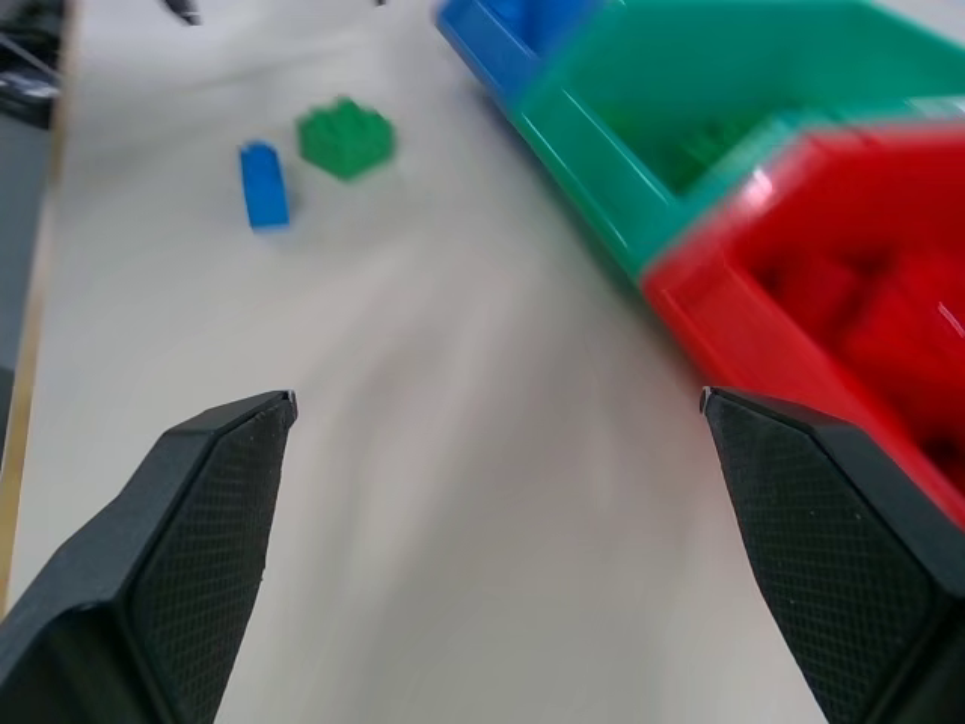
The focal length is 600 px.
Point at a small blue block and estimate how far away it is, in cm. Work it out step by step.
Position in the image: (263, 180)
Edges: (245, 188), (282, 182)
Size in pixels = √((282 - 245)² + (188 - 182)²) = 37 px
Physical size ≈ 1.4 cm
Depth = focal length · physical size / size in pixels = 600 · 1.4 / 37 = 22.7 cm
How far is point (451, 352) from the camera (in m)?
0.208
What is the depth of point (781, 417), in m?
0.080
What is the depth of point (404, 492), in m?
0.171
